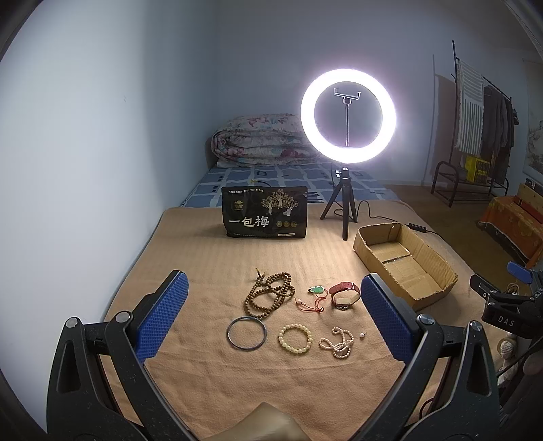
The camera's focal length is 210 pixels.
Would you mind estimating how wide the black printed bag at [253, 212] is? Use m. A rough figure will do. 0.14 meters
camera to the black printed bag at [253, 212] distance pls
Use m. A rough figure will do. 0.57 meters
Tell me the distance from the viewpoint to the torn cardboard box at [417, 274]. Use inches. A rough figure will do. 16 inches
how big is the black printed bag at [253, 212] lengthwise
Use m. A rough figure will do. 0.23 meters
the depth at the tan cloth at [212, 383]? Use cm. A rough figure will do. 24 centimeters
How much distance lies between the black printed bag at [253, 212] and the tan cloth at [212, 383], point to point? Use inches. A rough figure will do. 17 inches
